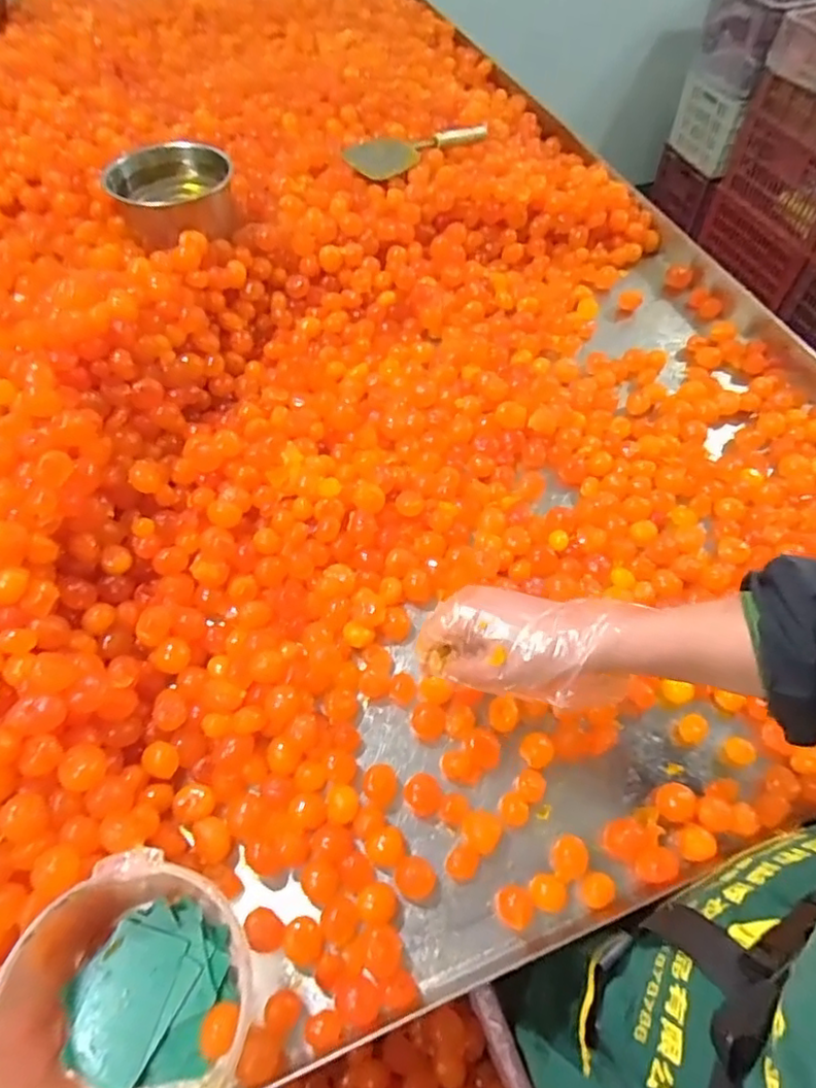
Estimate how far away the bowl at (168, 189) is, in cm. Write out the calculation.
Opposite edges: (102, 184), (231, 184)
Actual size ~ 16.2 cm
Size in the image = 231 - 102 = 129 px
Focal length ~ 620 px
Distance from the camera = focal length * actual size / size in the image = 620 * 16.2 / 129 = 77.9 cm
